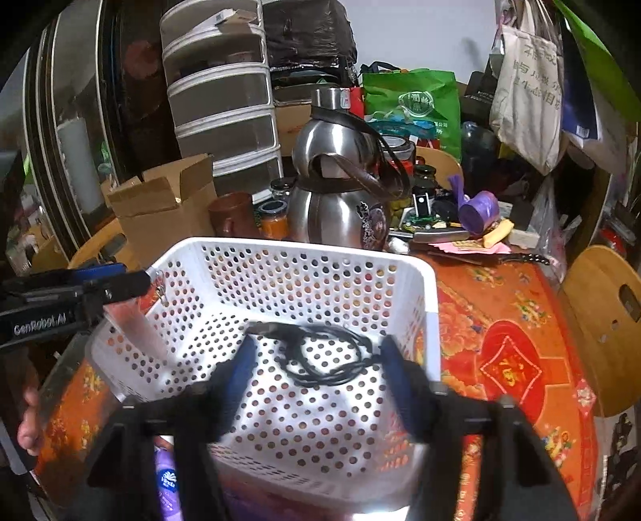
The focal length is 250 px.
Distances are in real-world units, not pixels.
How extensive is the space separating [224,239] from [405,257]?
0.674 ft

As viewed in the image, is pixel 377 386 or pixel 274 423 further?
pixel 377 386

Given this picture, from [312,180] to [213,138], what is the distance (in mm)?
260

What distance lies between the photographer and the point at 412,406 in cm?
7.7

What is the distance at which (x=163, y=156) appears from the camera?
0.842 m

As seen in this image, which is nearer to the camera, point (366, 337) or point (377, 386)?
point (377, 386)

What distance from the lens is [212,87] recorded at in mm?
335

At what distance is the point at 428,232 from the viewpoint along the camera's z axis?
39.8cm

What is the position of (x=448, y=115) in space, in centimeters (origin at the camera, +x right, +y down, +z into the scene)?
(47.6, -58.5, 67.0)

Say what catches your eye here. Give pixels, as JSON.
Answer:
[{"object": "coiled black cable", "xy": [320, 357]}, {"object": "purple pack", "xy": [169, 481]}]

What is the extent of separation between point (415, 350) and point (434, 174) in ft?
1.626

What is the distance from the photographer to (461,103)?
69.8cm

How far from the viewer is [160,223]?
1.225 feet

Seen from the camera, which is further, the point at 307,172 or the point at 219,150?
the point at 219,150

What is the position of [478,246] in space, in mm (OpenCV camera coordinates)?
(289, -51, 378)

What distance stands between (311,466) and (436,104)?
3.325ft

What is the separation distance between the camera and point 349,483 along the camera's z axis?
0.160 meters

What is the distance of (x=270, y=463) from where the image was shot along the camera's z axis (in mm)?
181
